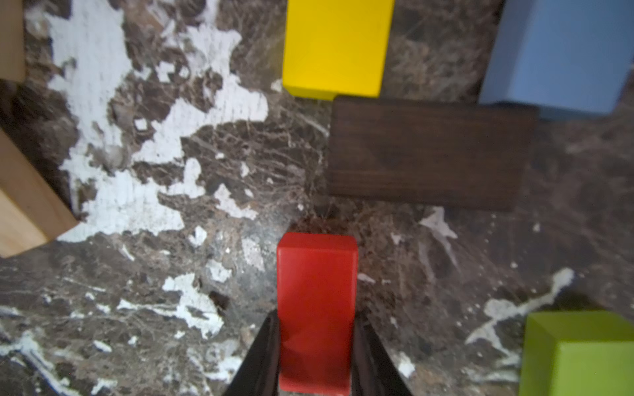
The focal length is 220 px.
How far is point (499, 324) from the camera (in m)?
0.093
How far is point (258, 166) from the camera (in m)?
0.090
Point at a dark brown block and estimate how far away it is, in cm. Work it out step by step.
Location: (412, 151)
Opposite edges: (328, 144), (526, 159)
Size in the image = √((526 - 328)² + (159 - 144)²) = 199 px
Physical size ≈ 5.9 cm
Depth = focal length · physical size / size in the image = 220 · 5.9 / 199 = 6.5 cm
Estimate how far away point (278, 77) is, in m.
0.083
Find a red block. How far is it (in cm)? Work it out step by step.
Location: (315, 259)
Opposite edges: (278, 311), (354, 315)
Size in the image = √((354 - 278)² + (315 - 311)²) = 76 px
Physical size ≈ 2.9 cm
Depth = focal length · physical size / size in the image = 220 · 2.9 / 76 = 8.4 cm
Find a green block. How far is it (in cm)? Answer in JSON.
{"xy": [578, 360], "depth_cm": 7.7}
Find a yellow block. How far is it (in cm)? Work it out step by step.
Location: (337, 32)
Opposite edges: (284, 44), (385, 51)
Size in the image = √((385 - 284)² + (51 - 44)²) = 101 px
Physical size ≈ 3.0 cm
Depth = focal length · physical size / size in the image = 220 · 3.0 / 101 = 6.5 cm
